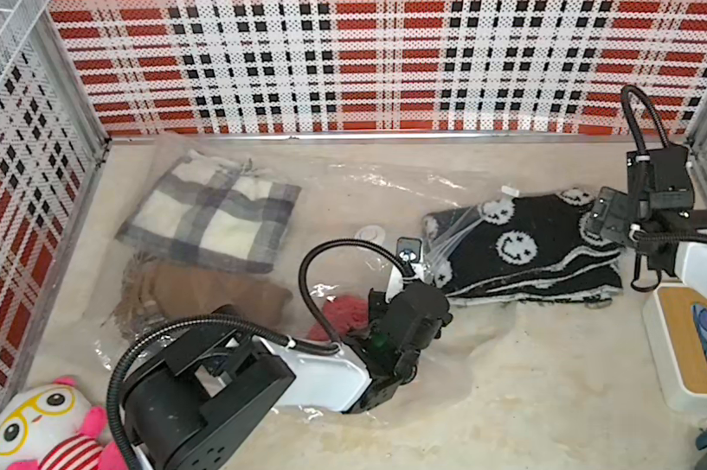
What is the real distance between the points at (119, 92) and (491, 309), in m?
0.786
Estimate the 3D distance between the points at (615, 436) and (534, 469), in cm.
12.6
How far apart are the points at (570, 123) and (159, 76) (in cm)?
79.9
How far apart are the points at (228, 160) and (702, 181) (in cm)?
88.7
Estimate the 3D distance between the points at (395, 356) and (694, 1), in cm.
79.0
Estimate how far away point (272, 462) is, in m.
0.860
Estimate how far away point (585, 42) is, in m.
1.127
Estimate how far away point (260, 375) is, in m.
0.512
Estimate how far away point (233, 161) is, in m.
1.147
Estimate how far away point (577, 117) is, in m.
1.264
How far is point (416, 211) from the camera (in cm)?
108.3
